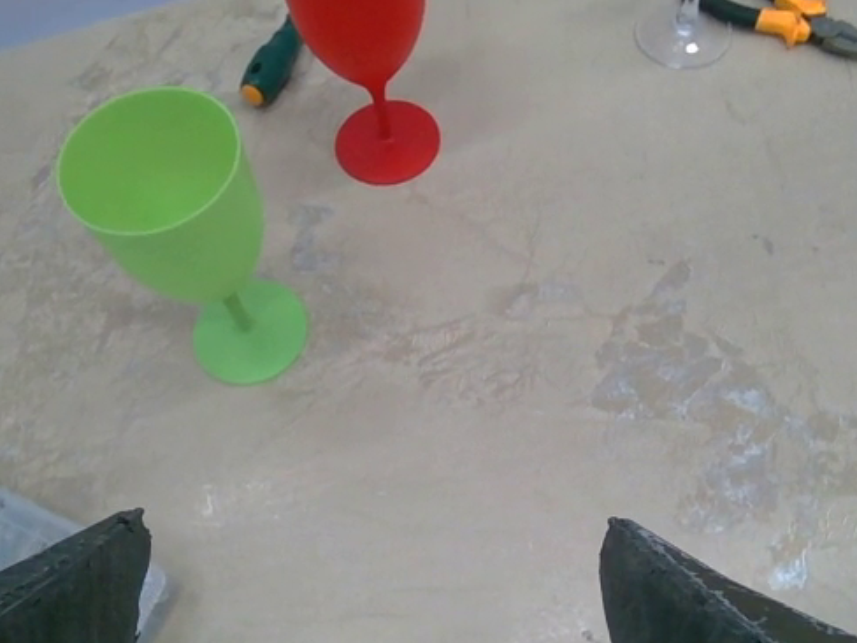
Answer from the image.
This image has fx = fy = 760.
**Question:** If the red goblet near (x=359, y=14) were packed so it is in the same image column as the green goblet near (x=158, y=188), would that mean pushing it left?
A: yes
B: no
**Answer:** A

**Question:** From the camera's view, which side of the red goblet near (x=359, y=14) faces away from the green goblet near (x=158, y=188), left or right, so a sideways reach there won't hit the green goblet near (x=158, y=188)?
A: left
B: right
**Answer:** B

